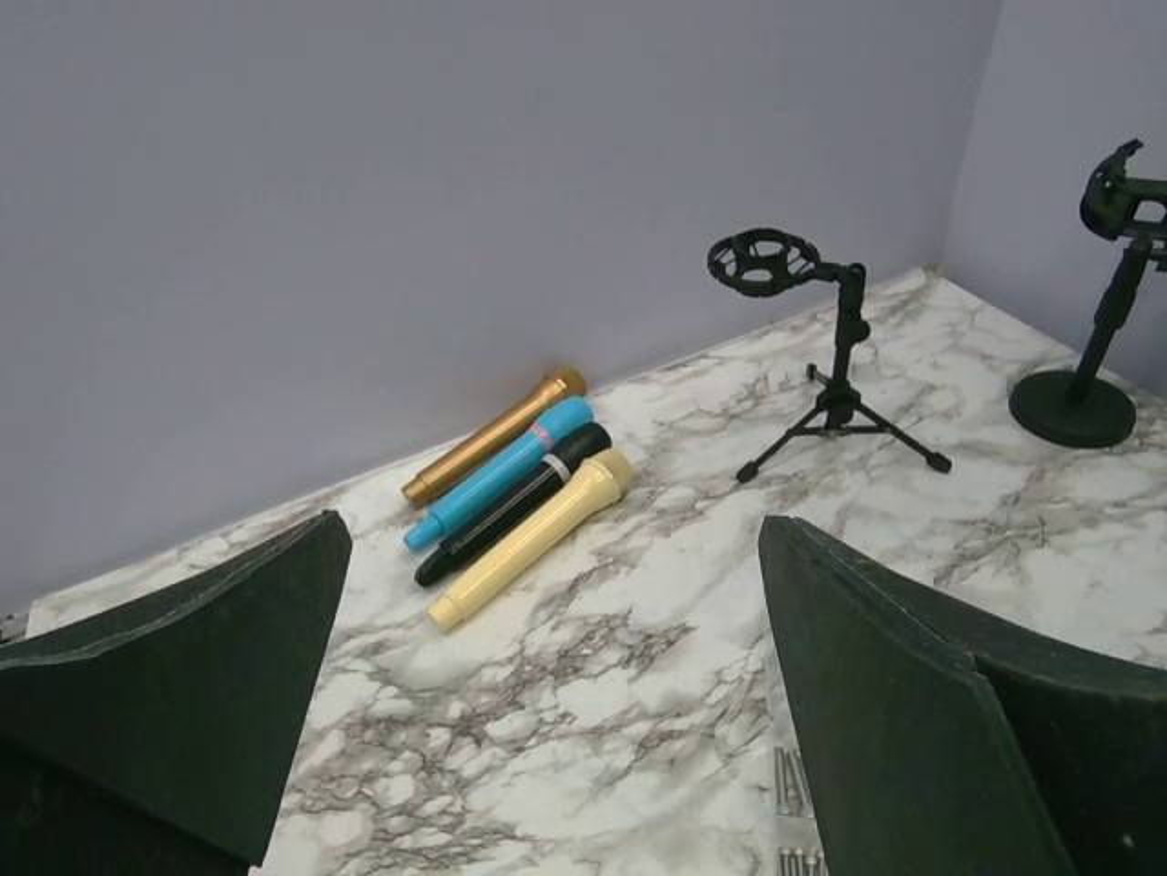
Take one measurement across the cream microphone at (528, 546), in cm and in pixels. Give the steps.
True span ≈ 22.8 cm
Edge pixels: (441, 628), (624, 458)
Span in pixels = √((624 - 441)² + (628 - 458)²) = 250 px
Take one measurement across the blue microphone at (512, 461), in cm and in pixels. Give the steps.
True span ≈ 23.3 cm
Edge pixels: (407, 547), (585, 402)
Span in pixels = √((585 - 407)² + (547 - 402)²) = 230 px
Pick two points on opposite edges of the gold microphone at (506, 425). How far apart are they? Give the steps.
True span ≈ 23.0 cm
Edge pixels: (405, 498), (579, 374)
Span in pixels = √((579 - 405)² + (498 - 374)²) = 214 px
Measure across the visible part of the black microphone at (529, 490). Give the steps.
True span ≈ 23.3 cm
Edge pixels: (420, 585), (602, 428)
Span in pixels = √((602 - 420)² + (585 - 428)²) = 240 px
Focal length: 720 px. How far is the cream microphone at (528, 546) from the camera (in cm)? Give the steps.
Depth = focal length × true span / span in pixels = 720 × 22.8 / 250 = 65.7 cm
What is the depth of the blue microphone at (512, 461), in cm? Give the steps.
Depth = focal length × true span / span in pixels = 720 × 23.3 / 230 = 72.9 cm
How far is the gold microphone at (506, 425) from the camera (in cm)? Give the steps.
Depth = focal length × true span / span in pixels = 720 × 23.0 / 214 = 77.4 cm
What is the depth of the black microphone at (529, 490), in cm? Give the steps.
Depth = focal length × true span / span in pixels = 720 × 23.3 / 240 = 69.9 cm
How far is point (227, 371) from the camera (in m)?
0.647
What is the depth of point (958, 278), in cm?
95.5
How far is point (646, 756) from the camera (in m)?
0.514
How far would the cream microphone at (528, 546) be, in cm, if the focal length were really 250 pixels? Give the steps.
Depth = focal length × true span / span in pixels = 250 × 22.8 / 250 = 22.8 cm
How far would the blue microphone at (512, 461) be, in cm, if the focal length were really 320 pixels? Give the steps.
Depth = focal length × true span / span in pixels = 320 × 23.3 / 230 = 32.4 cm
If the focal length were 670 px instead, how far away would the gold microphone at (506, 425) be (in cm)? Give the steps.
Depth = focal length × true span / span in pixels = 670 × 23.0 / 214 = 72.0 cm
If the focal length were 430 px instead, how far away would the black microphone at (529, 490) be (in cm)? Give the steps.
Depth = focal length × true span / span in pixels = 430 × 23.3 / 240 = 41.7 cm
